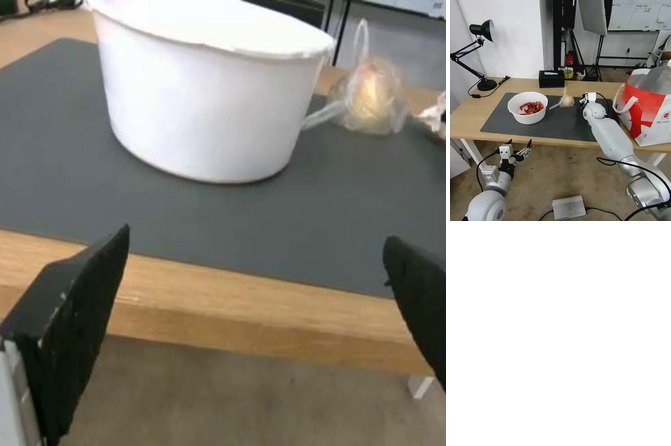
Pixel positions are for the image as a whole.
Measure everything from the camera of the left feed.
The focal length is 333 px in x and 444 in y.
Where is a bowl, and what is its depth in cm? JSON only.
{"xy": [210, 88], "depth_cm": 24.3}
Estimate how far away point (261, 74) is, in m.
0.244
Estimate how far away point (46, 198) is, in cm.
24.3
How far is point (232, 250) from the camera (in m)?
0.242
